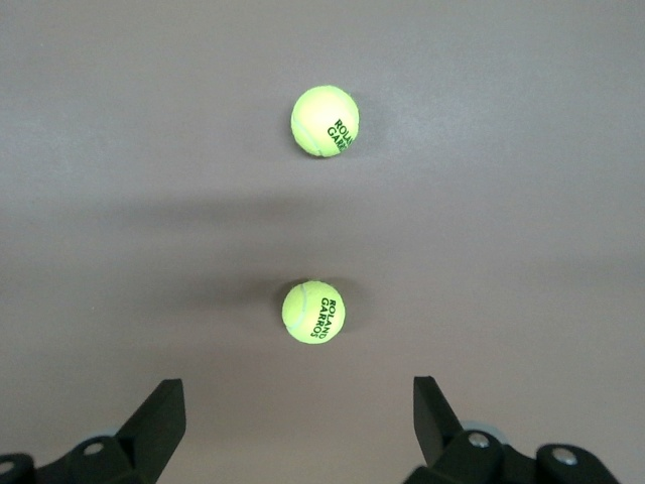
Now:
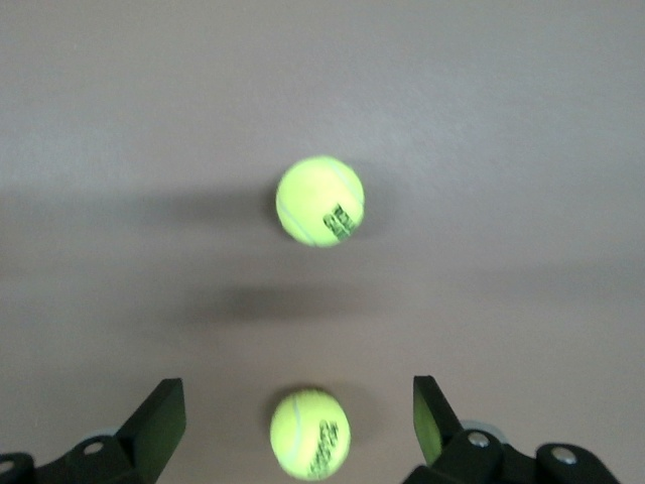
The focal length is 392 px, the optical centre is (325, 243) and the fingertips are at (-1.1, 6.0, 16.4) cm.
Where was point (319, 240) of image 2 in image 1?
[323, 148]
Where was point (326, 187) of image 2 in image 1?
[331, 105]
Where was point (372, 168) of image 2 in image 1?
[367, 100]
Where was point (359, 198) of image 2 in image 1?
[355, 117]
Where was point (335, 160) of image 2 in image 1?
[338, 88]
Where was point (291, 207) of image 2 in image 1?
[303, 120]
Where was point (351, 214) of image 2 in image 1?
[349, 128]
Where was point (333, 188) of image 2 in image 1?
[336, 106]
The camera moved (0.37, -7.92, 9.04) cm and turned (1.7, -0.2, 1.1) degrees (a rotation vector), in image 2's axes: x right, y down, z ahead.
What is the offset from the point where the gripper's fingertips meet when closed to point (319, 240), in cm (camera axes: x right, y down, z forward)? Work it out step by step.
Same point in image 1: (323, 148)
Lens distortion: small
Without the rotation = (323, 148) rotated by (-1.7, 0.2, -1.1) degrees = (323, 160)
Disparity in y = 160 − 240 = -80 px
Pixels from centre = 160 − 243 = -83 px
Depth = (focal length × move down − pixels from centre × move ahead) ÷ disparity = (392 × (-7.92) − (-83) × 9.04) ÷ (-80) = (-3104.64 − (-750.32)) ÷ (-80) = -2354.32 ÷ (-80) = 29.4 cm
Right of the camera = (x − centre x) × depth ÷ focal length = (319 − 325) × 29.4 ÷ 392 = -0.4 cm
Down from the camera = (y − centre y) × depth ÷ focal length = (240 − 243) × 29.4 ÷ 392 = -0.2 cm
Offset = (right, down, depth) − fingertips = (-0.4, -0.2, 29.4) − (-1.1, 6.0, 16.4) = (0.7, -6.2, 13.0) cm
Between the fingers? no
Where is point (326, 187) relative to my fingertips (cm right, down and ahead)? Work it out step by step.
Same point in image 1: (331, 105)
Lens distortion: small
Without the rotation = (331, 105) rotated by (-1.7, 0.2, -1.1) degrees = (330, 118)
Disparity in y = 118 − 187 = -69 px
Pixels from centre = 118 − 243 = -125 px
Depth = (focal length × move down − pixels from centre × move ahead) ÷ disparity = (392 × (-7.92) − (-125) × 9.04) ÷ (-69) = (-3104.64 − (-1130)) ÷ (-69) = -1974.64 ÷ (-69) = 28.6 cm
Right of the camera = (x − centre x) × depth ÷ focal length = (326 − 325) × 28.6 ÷ 392 = 0.1 cm
Down from the camera = (y − centre y) × depth ÷ focal length = (187 − 243) × 28.6 ÷ 392 = -4.1 cm
Offset = (right, down, depth) − fingertips = (0.1, -4.1, 28.6) − (-1.1, 6.0, 16.4) = (1.2, -10.1, 12.2) cm
Between the fingers? no
